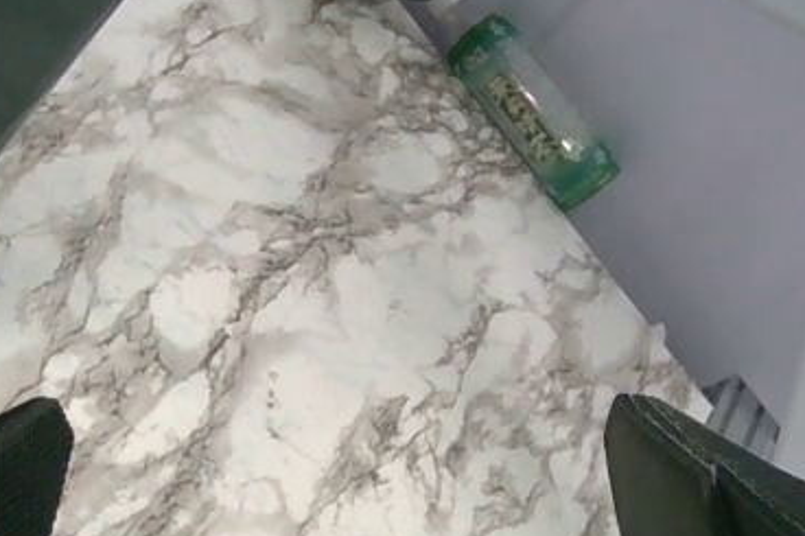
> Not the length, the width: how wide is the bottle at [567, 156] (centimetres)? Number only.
5.9
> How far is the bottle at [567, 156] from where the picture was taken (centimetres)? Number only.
79.9
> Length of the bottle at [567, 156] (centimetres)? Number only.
17.4
